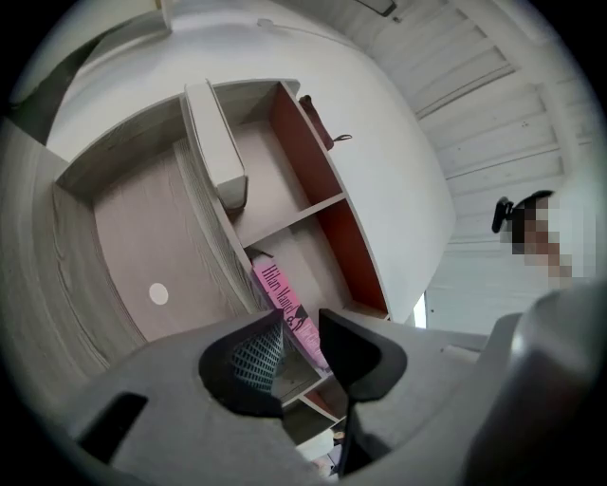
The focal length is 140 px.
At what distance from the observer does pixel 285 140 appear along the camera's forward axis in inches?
12.59

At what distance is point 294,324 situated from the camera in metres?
0.184

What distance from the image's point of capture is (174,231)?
9.96 inches

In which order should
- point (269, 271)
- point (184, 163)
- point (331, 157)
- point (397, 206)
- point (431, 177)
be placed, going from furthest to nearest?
point (431, 177)
point (397, 206)
point (331, 157)
point (184, 163)
point (269, 271)

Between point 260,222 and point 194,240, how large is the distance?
0.154m

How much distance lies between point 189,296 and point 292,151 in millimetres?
421

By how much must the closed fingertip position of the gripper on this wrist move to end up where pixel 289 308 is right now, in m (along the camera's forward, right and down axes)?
(0.072, -0.028, 0.038)

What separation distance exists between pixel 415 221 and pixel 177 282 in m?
0.955

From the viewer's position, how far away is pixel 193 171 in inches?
10.31

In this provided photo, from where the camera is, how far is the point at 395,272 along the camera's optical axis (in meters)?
0.547

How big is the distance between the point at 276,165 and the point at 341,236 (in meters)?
0.244

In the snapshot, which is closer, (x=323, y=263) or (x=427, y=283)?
(x=323, y=263)

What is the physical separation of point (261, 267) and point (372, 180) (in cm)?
53.0

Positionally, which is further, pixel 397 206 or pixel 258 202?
pixel 397 206

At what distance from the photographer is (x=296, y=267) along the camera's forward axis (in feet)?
1.158

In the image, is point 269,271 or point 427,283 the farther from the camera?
point 427,283

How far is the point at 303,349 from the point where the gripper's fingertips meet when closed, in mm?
142

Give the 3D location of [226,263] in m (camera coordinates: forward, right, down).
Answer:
(0.292, -0.173, 0.049)

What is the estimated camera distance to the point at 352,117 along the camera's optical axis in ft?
1.579

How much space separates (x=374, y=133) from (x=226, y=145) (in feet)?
2.221

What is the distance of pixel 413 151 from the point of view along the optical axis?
0.679 metres

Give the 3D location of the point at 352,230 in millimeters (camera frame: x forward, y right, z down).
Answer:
(300, 104, -24)

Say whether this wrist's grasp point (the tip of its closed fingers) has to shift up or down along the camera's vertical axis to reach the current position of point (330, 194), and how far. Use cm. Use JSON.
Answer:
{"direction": "up", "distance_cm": 15.3}

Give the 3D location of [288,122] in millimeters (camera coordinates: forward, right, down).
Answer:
(275, -36, -274)

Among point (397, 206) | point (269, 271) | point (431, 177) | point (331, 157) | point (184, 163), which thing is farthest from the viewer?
point (431, 177)

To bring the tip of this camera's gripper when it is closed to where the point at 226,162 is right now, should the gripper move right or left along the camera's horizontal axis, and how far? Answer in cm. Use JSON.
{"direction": "left", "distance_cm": 10.7}

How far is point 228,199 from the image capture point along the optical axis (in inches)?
8.13
